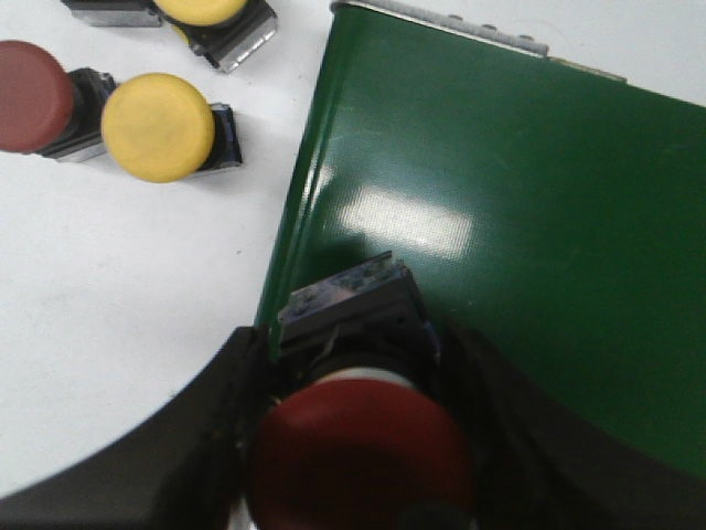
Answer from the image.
Question: What's the distance to the point at column 302, row 448 from the camera position? A rough figure will do.
Answer: 3 in.

Question: What depth would a depth sensor at the camera report for the point at column 340, row 268? A rough figure will do.
Answer: 8 in.

Question: How far away from the viewer does the point at column 179, row 91 sit? A rough figure will do.
Answer: 7 in.

Question: How far into the scene is the point at column 181, row 142, counting from the camera? A rough figure will do.
Answer: 7 in.

Question: Report the depth value at the point at column 648, row 105. A rough figure will do.
Answer: 8 in.

Question: Give the depth of the point at column 327, row 126 relative to the camera. A rough figure will do.
Answer: 8 in.

